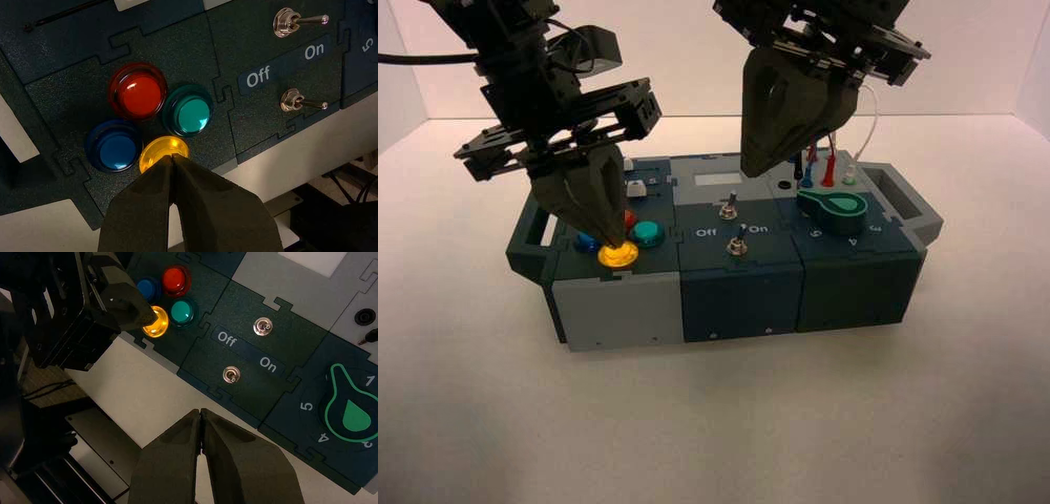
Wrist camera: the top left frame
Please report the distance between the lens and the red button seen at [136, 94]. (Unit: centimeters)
12.3 centimeters
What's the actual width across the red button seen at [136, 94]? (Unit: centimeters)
3.1 centimeters
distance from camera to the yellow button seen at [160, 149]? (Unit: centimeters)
14.4 centimeters
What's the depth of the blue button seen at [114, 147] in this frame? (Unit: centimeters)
13.0 centimeters
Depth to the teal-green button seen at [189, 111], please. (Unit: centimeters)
13.7 centimeters
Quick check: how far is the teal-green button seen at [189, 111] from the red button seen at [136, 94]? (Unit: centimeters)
3.2 centimeters
